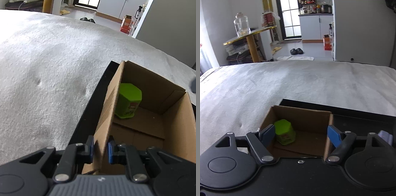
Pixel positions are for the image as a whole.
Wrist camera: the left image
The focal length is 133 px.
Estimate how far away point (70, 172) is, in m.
0.064
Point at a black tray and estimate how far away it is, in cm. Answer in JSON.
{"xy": [88, 105], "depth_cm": 23.8}
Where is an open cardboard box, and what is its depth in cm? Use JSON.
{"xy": [181, 129], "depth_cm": 20.8}
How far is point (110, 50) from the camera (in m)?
0.469
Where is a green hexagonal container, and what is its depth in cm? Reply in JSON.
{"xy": [129, 102], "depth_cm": 23.1}
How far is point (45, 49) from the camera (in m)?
0.362
